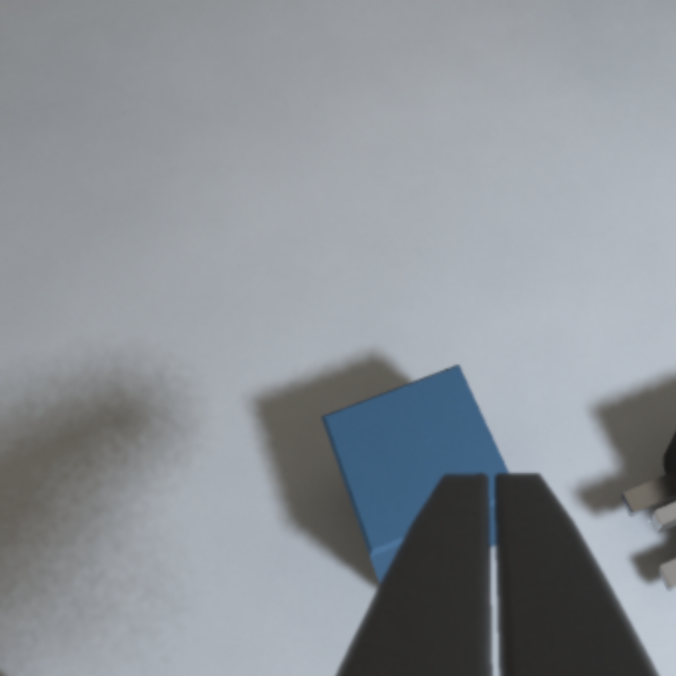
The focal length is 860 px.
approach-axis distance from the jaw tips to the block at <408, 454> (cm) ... 8.7
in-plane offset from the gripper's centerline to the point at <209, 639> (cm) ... left: 7.6 / down: 9.3
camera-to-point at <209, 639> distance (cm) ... 23.7
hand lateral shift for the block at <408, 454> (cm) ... left: 2.0
